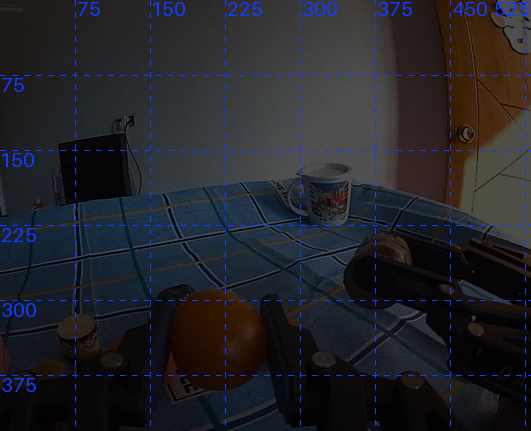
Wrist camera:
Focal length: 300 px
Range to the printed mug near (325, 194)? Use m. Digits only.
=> 0.510
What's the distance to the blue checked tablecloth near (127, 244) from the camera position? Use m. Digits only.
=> 0.407
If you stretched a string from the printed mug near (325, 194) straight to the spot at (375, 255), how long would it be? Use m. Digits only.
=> 0.379
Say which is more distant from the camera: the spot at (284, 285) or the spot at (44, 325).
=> spot at (284, 285)
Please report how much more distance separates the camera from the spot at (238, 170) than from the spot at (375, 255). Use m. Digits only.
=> 1.322
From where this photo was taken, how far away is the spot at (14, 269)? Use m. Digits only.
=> 0.307
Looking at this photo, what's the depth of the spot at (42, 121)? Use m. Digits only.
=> 2.150
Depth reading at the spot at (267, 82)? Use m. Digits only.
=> 1.285
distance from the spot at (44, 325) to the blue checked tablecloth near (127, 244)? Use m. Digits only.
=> 0.202
